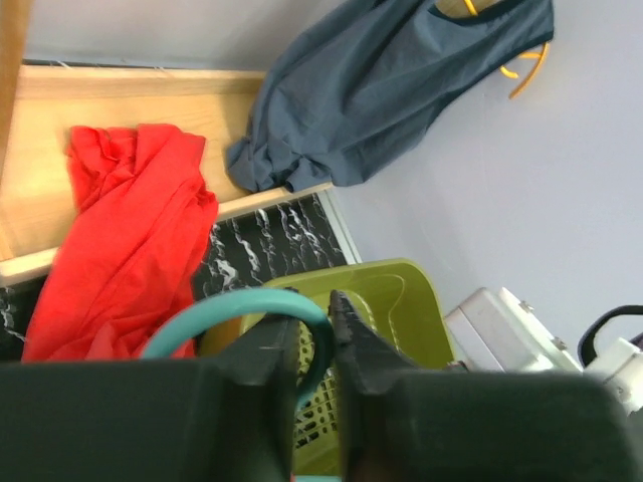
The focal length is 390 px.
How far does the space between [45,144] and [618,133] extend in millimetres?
753

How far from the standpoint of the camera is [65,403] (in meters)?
0.032

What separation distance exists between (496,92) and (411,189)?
0.222 meters

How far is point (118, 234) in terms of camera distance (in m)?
0.456

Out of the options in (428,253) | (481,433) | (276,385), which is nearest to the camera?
(481,433)

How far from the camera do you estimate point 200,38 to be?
2.058 ft

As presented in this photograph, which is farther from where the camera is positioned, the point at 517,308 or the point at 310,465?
the point at 310,465

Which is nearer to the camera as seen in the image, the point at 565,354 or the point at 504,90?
the point at 565,354

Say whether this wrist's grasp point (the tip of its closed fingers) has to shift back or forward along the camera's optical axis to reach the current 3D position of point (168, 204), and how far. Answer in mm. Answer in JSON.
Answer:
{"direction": "forward", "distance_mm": 354}

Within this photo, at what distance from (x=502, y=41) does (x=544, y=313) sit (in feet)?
1.419

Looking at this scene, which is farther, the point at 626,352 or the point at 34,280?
the point at 34,280

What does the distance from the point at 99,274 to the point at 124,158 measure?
0.164 meters

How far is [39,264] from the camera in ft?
1.344

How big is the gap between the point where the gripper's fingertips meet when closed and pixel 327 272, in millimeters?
365

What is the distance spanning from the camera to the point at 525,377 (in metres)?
0.034

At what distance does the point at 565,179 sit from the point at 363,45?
0.358 meters

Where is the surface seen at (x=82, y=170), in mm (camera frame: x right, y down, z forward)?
(-309, -96, 499)

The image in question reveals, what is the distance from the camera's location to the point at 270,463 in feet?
0.230

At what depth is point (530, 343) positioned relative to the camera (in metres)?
0.140

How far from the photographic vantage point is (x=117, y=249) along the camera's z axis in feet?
1.493

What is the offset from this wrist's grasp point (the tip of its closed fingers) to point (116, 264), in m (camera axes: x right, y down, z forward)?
(-0.240, 0.004, 0.306)

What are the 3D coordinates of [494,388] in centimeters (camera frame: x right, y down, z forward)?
(1.5, 1.2, 3.3)

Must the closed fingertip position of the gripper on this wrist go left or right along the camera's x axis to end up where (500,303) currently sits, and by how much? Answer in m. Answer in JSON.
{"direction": "right", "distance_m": 0.071}

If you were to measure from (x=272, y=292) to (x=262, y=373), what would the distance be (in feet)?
0.134

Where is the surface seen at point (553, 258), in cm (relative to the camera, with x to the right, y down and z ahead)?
(36.9, 2.2, 62.3)

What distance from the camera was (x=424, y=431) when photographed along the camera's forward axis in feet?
0.102

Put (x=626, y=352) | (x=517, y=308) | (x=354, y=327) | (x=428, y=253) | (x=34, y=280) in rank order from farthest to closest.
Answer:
(x=428, y=253), (x=34, y=280), (x=517, y=308), (x=626, y=352), (x=354, y=327)
